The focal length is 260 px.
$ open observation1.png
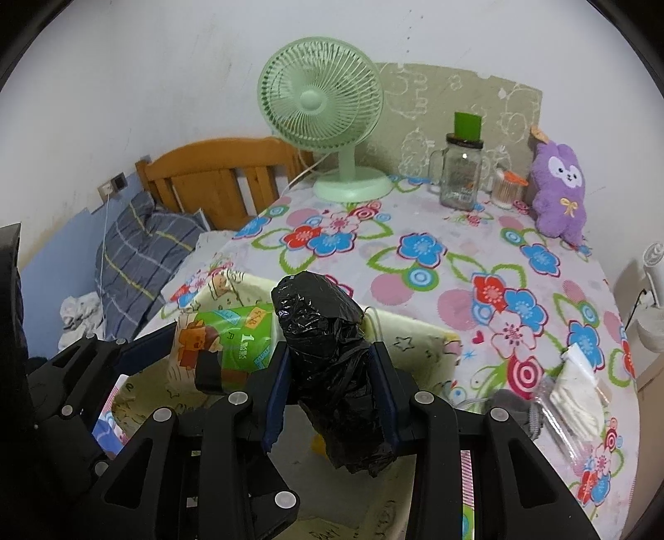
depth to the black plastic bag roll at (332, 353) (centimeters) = 10.8
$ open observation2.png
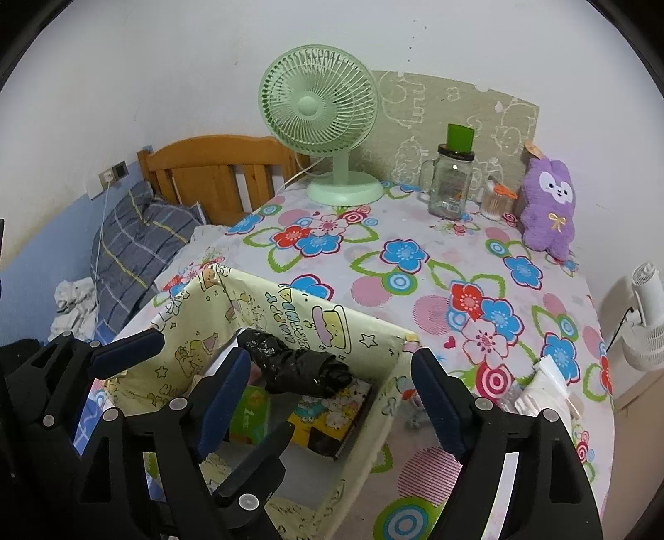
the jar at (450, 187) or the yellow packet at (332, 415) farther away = jar
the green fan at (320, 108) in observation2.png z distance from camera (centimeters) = 33.6
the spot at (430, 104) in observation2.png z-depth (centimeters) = 43.0
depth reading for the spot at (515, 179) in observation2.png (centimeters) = 44.0
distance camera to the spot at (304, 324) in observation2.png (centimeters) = 20.8
